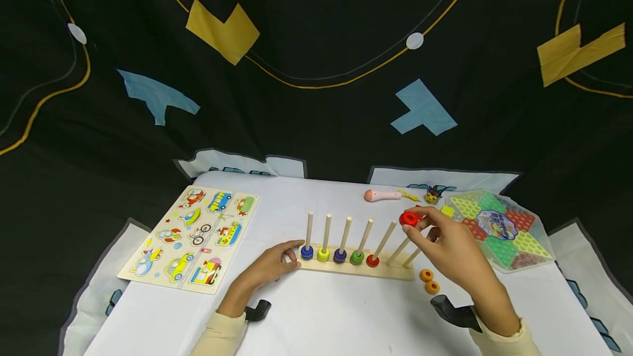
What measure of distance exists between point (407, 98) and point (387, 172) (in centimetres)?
29.7

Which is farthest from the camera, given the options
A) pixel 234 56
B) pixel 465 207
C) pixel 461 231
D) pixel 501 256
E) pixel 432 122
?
pixel 465 207

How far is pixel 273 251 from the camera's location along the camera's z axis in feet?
1.69

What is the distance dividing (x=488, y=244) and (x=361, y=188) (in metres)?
0.37

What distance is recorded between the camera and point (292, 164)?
726mm

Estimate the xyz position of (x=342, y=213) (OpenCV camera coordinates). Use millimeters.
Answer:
(57, 119, 702)

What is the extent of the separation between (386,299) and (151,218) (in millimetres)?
602

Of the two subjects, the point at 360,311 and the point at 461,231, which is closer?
the point at 461,231

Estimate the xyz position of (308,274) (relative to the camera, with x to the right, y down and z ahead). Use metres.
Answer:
(-0.033, 0.243, 0.539)

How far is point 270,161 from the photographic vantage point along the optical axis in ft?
2.40

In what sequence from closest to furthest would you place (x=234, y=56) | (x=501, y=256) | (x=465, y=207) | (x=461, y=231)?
(x=461, y=231), (x=234, y=56), (x=501, y=256), (x=465, y=207)

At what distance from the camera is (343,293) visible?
522mm

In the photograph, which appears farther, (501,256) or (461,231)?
(501,256)

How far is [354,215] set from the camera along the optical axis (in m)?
0.70

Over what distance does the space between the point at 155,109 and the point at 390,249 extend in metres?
0.63

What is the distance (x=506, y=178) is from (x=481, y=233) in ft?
0.71

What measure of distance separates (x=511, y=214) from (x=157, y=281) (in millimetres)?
923

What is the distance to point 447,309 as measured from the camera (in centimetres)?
35.2

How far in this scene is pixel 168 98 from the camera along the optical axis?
51.8cm

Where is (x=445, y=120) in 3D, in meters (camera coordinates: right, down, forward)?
(0.265, -0.139, 0.523)

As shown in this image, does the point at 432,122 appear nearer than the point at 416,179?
Yes

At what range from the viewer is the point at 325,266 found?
557 millimetres

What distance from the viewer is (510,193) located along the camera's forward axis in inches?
29.41
